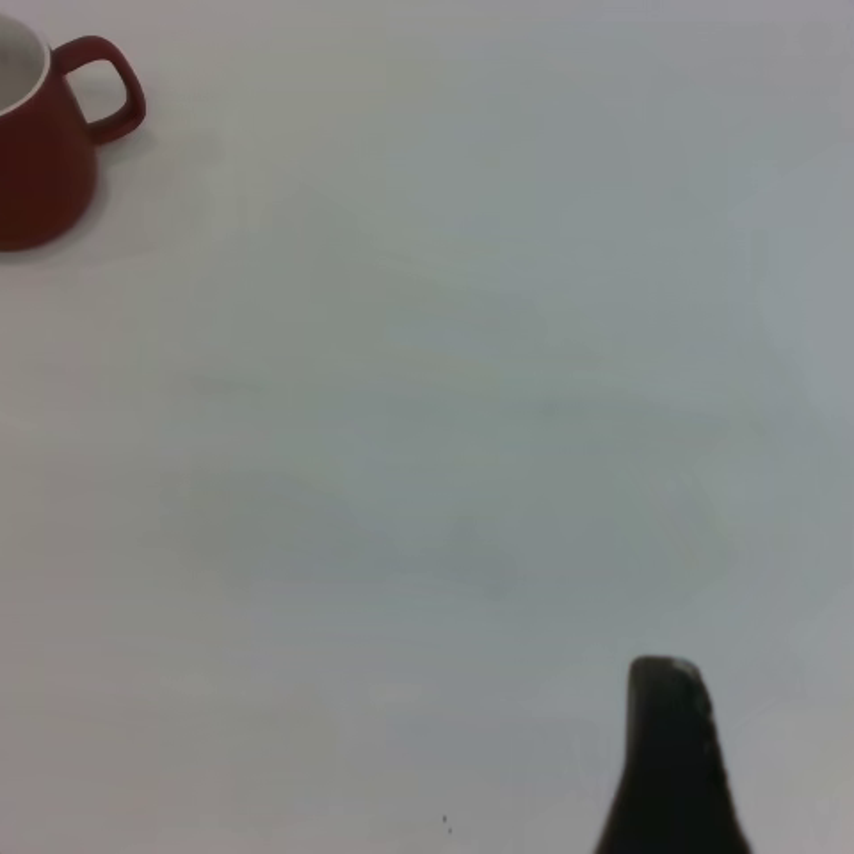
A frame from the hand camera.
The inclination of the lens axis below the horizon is 60°.
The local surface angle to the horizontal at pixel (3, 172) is 88°.
